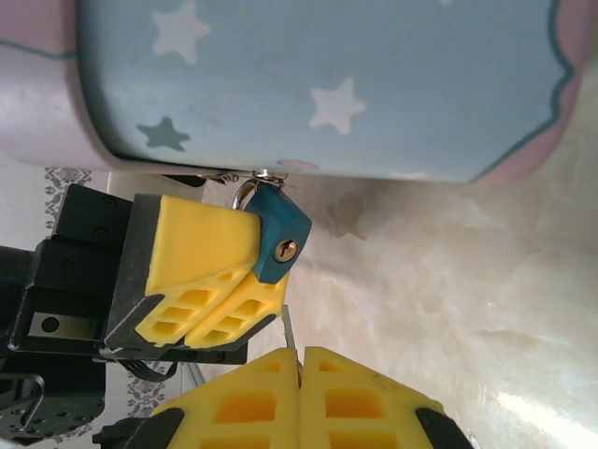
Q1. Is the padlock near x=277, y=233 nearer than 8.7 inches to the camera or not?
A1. Yes

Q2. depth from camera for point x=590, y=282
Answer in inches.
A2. Its depth is about 4.2 inches.

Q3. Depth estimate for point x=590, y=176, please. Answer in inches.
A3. The depth is 4.2 inches.

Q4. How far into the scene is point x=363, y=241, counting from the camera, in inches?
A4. That's 8.1 inches.

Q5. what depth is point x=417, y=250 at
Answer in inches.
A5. About 6.6 inches.

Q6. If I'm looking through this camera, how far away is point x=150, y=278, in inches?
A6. 4.5 inches.

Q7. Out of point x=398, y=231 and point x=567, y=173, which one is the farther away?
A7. That's point x=398, y=231.

